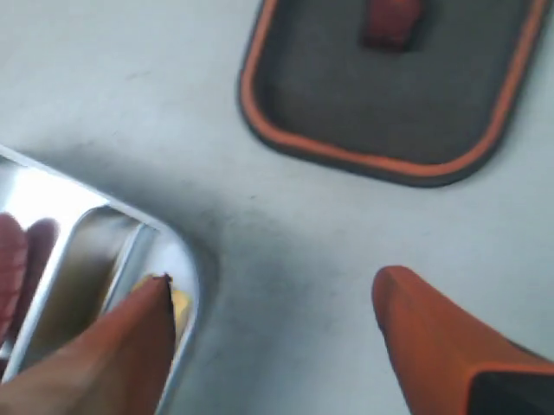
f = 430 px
nearer the camera, the surface at (x=207, y=34) or the surface at (x=545, y=179) = The surface at (x=545, y=179)
est. distance the surface at (x=194, y=154) to the surface at (x=267, y=290) = 96 millimeters
viewer distance to the surface at (x=267, y=290) = 254 millimeters
the surface at (x=120, y=66) observed depth = 281 millimeters
d(the surface at (x=209, y=22), the surface at (x=207, y=34)) = 8 millimeters
